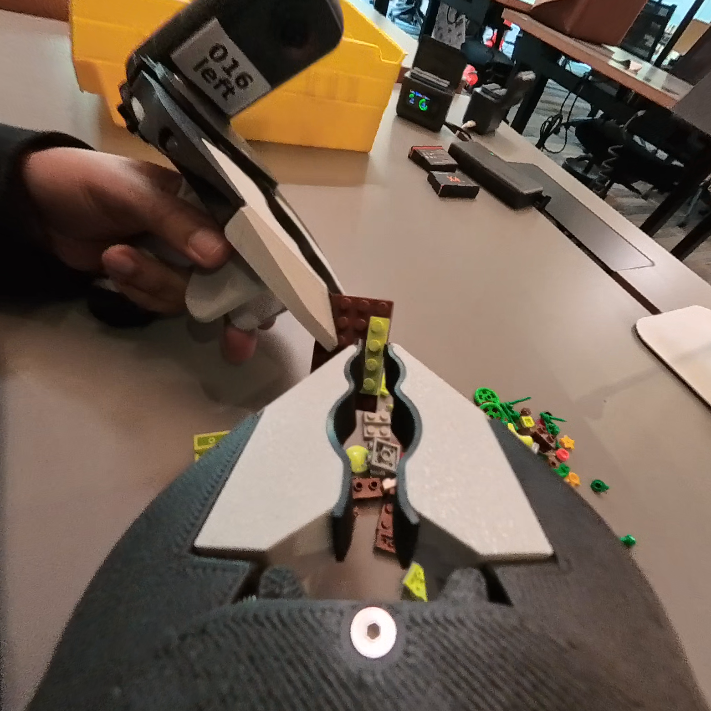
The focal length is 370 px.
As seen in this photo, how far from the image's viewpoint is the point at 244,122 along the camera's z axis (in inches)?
15.56

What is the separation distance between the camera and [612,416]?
26.8 centimetres

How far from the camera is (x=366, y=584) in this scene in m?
0.162

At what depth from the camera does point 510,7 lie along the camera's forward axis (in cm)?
185.5

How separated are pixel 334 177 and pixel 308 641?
42.4 cm

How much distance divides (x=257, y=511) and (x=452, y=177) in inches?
18.68

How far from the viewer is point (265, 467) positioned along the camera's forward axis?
79 millimetres

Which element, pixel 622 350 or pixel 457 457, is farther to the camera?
pixel 622 350

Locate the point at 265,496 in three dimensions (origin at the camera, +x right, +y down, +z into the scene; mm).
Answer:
(-18, 28, 73)

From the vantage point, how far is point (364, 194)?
0.398 metres

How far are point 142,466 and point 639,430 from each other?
32.9cm

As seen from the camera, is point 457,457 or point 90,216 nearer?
point 457,457

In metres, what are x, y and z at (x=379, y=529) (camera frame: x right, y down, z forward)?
(0.013, 0.086, 0.174)

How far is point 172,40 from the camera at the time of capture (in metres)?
0.189

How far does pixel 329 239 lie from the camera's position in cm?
33.1

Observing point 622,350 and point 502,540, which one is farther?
point 622,350

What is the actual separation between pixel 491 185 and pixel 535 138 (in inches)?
129.19
